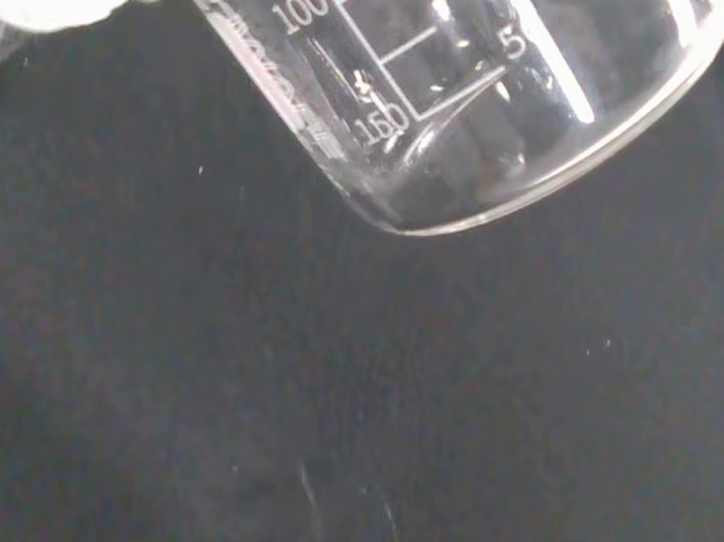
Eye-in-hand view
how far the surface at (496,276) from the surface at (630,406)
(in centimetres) 9.3
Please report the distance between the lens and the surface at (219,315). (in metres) 0.294
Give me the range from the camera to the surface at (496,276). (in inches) 14.7
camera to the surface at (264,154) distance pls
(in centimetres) 31.2
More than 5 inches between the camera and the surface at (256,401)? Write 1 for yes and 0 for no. 1
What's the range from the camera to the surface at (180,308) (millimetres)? 286
